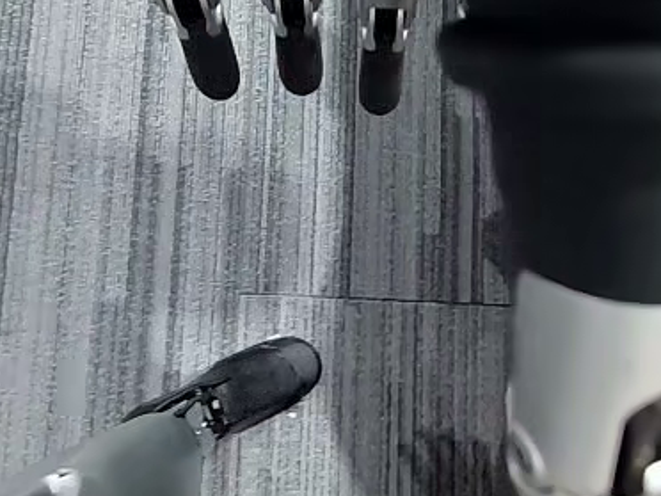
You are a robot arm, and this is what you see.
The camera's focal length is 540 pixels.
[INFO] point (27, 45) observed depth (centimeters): 56.3
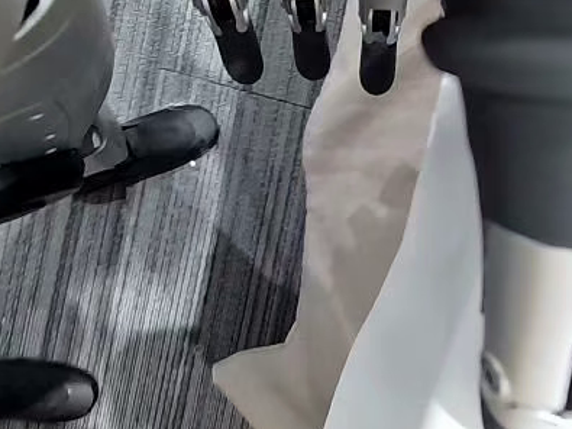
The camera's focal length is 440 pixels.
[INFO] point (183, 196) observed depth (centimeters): 63.6
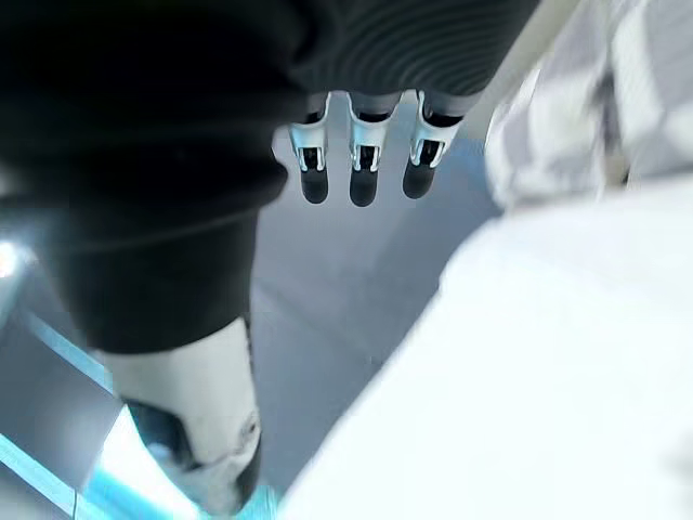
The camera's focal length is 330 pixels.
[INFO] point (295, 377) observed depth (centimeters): 106.7
